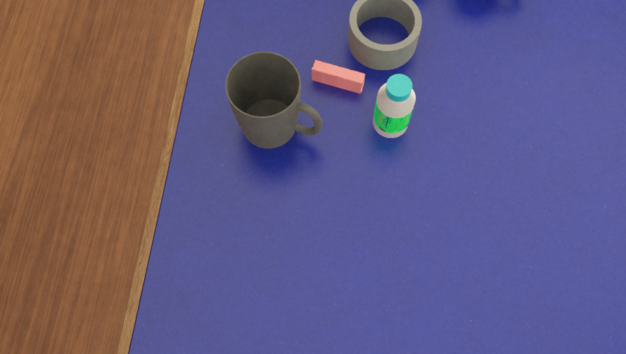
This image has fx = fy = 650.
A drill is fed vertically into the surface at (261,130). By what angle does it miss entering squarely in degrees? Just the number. 86
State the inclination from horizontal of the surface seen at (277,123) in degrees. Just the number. 87
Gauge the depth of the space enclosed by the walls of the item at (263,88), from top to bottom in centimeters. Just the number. 10
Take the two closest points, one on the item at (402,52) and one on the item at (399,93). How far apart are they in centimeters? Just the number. 5
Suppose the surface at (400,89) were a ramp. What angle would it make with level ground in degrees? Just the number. 0
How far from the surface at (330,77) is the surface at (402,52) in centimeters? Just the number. 10
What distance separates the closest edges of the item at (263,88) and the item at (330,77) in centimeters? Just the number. 5
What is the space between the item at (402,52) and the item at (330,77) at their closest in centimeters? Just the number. 3
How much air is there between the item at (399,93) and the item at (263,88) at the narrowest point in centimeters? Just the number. 7
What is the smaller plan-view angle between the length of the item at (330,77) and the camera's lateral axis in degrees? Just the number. 18
